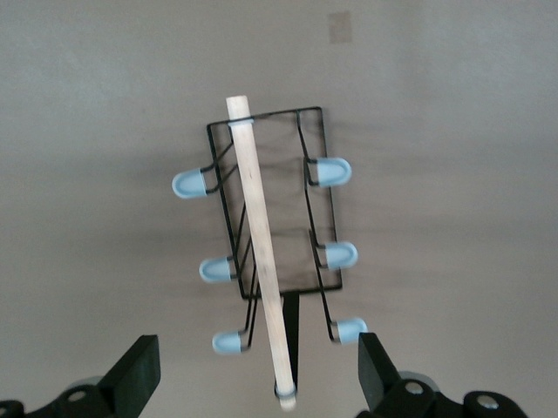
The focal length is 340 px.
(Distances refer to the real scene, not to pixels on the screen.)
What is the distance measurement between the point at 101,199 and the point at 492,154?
1.532ft

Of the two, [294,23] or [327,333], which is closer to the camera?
[294,23]

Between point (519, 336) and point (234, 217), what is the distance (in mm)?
409

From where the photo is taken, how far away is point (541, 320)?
17.28 inches

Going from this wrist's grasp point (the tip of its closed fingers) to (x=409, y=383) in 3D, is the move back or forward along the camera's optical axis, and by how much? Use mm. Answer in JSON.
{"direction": "back", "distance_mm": 58}

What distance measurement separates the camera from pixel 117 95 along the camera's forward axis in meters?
0.38

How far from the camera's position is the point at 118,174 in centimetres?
40.7

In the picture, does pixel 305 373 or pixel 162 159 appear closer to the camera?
pixel 162 159

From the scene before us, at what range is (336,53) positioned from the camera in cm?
35.7

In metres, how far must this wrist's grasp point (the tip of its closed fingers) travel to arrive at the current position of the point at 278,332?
0.10

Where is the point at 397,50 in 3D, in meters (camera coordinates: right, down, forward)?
(0.122, -0.172, 0.354)

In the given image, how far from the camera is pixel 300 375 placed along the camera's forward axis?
1.582ft

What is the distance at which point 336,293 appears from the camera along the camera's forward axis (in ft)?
1.45

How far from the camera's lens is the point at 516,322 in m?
0.44

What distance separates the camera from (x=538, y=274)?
420 mm

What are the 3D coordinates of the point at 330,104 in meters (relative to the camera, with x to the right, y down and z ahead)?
(0.053, -0.119, 0.373)

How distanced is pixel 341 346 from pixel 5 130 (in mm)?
502

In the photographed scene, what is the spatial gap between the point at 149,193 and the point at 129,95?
11.5 centimetres

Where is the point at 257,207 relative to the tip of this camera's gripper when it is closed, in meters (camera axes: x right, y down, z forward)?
(-0.006, -0.066, 0.066)

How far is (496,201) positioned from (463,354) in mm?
219

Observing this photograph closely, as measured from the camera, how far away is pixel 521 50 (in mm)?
348

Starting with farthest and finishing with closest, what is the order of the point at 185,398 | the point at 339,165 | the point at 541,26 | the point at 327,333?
1. the point at 185,398
2. the point at 327,333
3. the point at 541,26
4. the point at 339,165

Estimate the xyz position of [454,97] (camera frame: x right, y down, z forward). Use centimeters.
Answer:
(18.8, -12.6, 36.4)

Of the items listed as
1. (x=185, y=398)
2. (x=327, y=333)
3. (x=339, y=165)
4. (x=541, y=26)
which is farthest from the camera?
(x=185, y=398)

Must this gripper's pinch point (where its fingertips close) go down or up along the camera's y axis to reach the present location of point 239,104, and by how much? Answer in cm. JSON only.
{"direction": "up", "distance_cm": 13.0}

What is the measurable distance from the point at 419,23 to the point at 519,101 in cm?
13.8

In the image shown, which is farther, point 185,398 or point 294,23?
point 185,398
